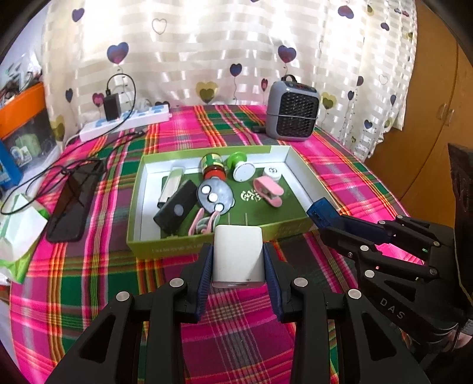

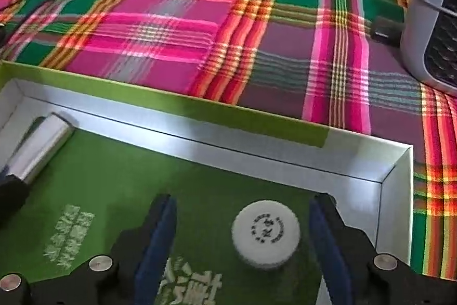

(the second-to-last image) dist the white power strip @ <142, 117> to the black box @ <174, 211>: 32.4cm
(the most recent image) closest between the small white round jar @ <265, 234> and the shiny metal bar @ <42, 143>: the small white round jar
